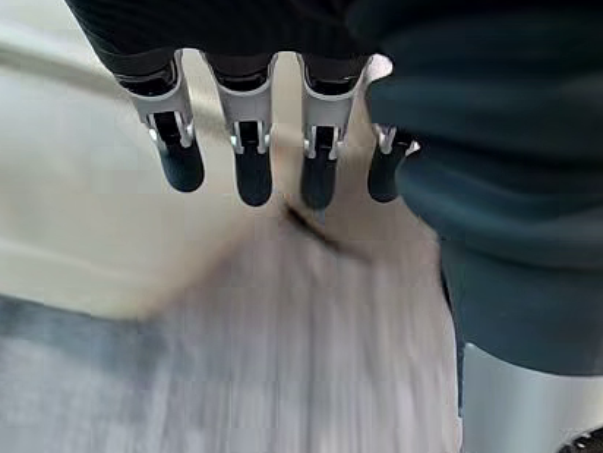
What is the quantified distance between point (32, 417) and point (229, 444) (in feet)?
0.851

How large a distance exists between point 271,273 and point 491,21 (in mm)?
762

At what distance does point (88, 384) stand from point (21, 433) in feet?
0.291

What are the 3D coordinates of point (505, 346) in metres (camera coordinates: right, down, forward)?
(0.029, 0.017, 0.064)

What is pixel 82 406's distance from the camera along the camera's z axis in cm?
54.2

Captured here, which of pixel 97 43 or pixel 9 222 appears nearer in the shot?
pixel 97 43

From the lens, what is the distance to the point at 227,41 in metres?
0.083

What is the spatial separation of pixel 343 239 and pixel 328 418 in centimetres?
33.4

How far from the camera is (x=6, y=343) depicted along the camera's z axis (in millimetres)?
528

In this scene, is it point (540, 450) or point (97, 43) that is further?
point (97, 43)

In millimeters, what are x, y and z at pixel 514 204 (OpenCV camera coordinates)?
(25, -2, 56)

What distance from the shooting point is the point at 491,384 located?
68mm

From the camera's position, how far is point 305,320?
2.625 feet

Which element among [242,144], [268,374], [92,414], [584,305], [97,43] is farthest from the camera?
[268,374]

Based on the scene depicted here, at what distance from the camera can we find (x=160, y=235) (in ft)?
1.268

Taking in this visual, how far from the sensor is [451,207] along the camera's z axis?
0.201 feet

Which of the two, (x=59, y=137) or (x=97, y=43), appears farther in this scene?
(x=59, y=137)

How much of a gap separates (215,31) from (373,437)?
0.819 metres

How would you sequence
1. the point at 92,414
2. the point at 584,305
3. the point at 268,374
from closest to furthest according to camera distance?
the point at 584,305 < the point at 92,414 < the point at 268,374

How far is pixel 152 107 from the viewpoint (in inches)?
5.09

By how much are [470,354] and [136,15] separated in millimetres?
75

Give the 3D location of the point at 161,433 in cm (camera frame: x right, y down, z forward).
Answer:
(-18.9, 27.7, 58.1)

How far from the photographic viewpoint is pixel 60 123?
0.970 feet
